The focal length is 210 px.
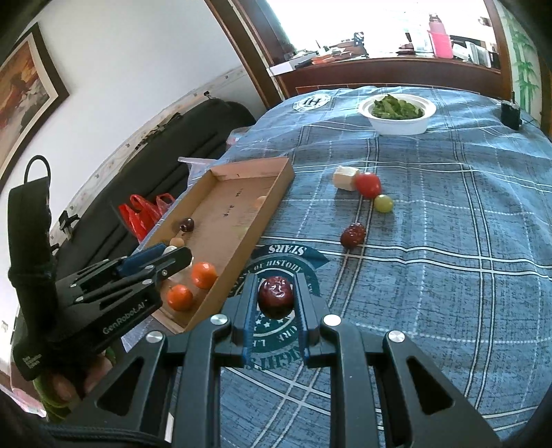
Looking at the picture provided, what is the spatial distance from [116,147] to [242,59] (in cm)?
100.9

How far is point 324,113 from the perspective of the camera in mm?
490

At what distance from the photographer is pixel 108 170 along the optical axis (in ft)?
3.384

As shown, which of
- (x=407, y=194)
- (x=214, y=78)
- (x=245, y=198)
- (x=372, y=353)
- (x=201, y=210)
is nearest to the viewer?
(x=372, y=353)

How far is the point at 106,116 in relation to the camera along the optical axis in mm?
903

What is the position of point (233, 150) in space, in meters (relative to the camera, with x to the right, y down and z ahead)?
(-0.105, -0.201, 0.526)

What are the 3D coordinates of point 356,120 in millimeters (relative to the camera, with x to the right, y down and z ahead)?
(172, -220, 375)

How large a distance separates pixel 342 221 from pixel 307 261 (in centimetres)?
6.6

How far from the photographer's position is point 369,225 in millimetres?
222

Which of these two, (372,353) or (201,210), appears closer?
(372,353)

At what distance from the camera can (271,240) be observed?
27.1 centimetres

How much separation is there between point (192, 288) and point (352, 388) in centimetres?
26.0

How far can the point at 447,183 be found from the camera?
0.204 m

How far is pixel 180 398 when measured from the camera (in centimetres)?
3.9

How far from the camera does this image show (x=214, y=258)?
0.944 ft

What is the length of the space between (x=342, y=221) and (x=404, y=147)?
0.580 feet

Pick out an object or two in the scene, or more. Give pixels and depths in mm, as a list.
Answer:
- cloth (449, 241): 162 mm
- dark red jujube (276, 297): 102 mm
- tray (273, 193): 290 mm

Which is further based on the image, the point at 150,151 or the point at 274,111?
the point at 150,151
